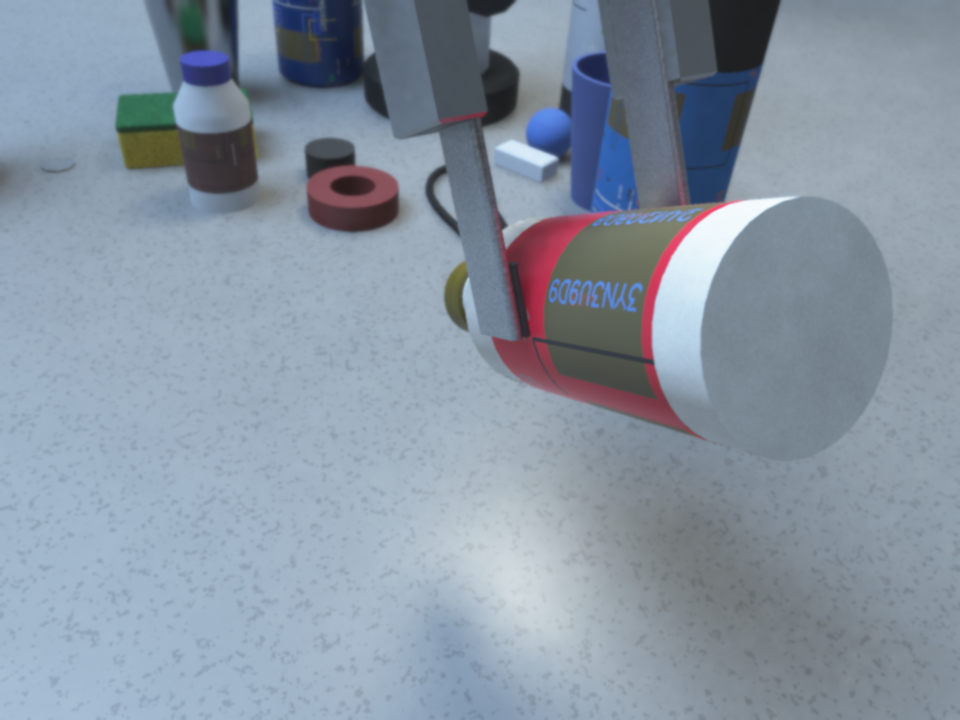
farthest of the block at (526, 161) and the bottle at (215, 135) = the block
the cap at (328, 154) z distance from camera = 58.3 cm
measured depth of point (629, 159) = 42.5 cm
depth separation point (123, 336) to point (890, 9) = 67.5 cm
